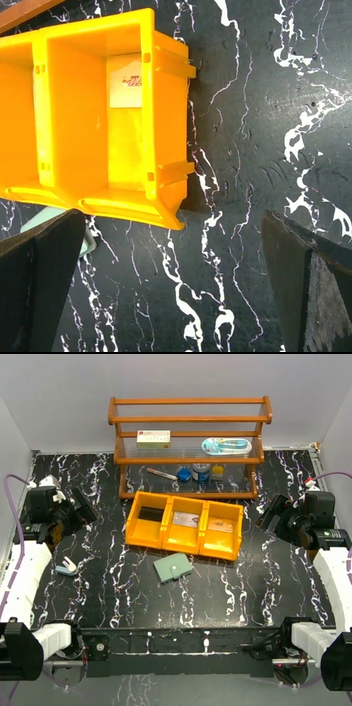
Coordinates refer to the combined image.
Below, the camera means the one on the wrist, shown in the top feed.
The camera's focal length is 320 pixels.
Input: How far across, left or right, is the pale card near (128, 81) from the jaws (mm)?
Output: Best guess: 50 millimetres to the left.
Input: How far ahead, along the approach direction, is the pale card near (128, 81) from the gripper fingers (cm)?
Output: Roughly 20.9 centimetres.
